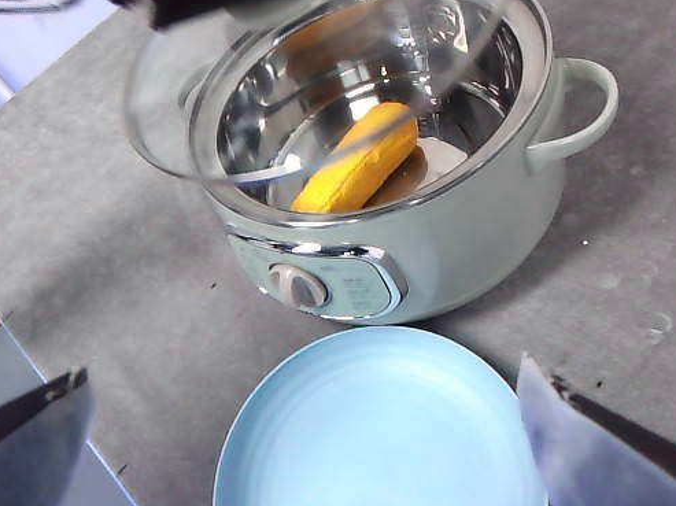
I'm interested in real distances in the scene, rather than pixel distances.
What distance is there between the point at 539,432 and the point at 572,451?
0.012 meters

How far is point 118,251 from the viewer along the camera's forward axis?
576 mm

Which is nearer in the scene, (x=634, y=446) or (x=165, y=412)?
(x=634, y=446)

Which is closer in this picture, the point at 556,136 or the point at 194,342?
the point at 556,136

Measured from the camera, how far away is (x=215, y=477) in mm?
398

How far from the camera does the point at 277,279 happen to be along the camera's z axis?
1.288ft

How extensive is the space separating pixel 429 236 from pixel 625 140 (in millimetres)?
220

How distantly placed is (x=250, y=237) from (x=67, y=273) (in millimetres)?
284

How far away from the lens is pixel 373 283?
37.1cm

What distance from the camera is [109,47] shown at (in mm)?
797

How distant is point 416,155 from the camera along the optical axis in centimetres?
47.3

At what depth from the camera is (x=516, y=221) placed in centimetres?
37.9

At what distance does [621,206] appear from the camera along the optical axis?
0.448m

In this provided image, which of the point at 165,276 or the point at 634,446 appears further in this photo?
the point at 165,276

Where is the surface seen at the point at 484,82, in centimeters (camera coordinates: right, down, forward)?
(10.7, -12.5, 46.3)

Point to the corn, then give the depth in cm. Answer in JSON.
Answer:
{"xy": [358, 159], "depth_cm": 43.1}

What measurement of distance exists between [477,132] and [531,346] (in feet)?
0.559

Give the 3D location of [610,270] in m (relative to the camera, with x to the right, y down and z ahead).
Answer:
(0.182, 0.012, 0.422)
